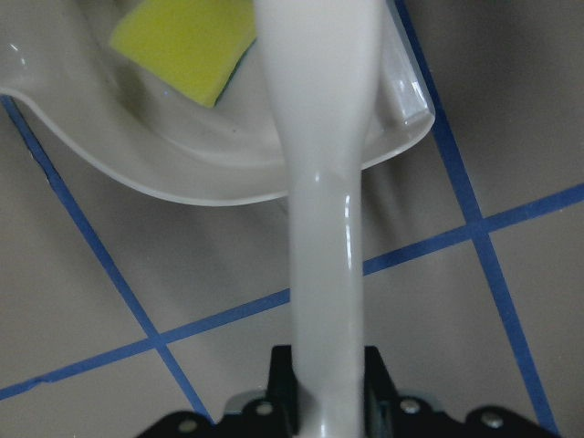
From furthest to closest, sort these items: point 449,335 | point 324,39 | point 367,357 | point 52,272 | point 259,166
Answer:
point 52,272, point 449,335, point 259,166, point 367,357, point 324,39

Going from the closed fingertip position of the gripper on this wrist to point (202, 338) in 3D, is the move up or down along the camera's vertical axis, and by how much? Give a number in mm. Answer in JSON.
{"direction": "down", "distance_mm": 30}

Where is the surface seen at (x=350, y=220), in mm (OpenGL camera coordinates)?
(16, -1, -130)

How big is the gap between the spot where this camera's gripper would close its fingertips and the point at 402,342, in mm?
142

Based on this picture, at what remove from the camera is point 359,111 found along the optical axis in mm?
129

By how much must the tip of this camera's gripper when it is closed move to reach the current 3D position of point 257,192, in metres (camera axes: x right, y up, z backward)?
(-0.030, 0.071, -0.042)

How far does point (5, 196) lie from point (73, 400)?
17.7cm

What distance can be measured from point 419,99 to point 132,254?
21.3 centimetres

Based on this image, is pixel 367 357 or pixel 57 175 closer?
pixel 367 357

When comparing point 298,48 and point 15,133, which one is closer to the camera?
point 298,48

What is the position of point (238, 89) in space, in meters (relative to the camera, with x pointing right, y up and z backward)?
(-0.034, 0.073, -0.244)

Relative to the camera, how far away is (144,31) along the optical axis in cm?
21.2

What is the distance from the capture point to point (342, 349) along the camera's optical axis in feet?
0.433

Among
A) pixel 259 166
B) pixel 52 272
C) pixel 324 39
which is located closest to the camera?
pixel 324 39

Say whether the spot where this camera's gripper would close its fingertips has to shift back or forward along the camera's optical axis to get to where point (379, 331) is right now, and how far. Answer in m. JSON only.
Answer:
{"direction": "forward", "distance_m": 0.126}

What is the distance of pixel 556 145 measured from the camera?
0.756 ft

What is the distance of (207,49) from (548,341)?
0.271 meters

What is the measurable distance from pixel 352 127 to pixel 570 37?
161 millimetres

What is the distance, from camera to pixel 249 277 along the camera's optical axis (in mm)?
287

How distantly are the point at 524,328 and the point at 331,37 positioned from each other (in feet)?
0.768

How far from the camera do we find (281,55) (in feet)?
0.417

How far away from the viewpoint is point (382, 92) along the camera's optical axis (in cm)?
23.5

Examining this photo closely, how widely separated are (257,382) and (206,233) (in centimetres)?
12.2

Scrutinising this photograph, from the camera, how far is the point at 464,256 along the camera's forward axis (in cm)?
25.9

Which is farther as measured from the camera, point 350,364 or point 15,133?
point 15,133

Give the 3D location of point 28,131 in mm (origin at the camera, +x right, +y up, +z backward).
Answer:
(-177, 56, -277)

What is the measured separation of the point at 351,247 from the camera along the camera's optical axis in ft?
0.429
